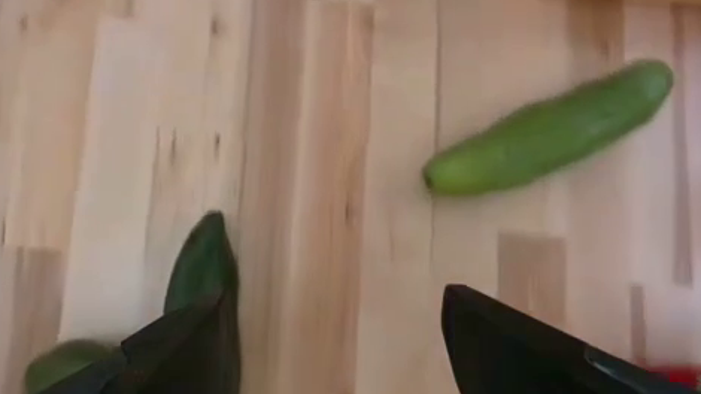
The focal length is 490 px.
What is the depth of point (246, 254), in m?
0.293
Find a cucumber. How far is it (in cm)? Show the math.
Pixel: (571, 124)
Endpoints: (430, 189), (672, 77)
Span in pixels = √((672 − 430)² + (189 − 77)²) = 267 px
Actual span ≈ 16.3 cm
Depth = focal length × actual span / span in pixels = 490 × 16.3 / 267 = 29.9 cm
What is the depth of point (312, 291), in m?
0.294
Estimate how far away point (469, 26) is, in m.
0.323
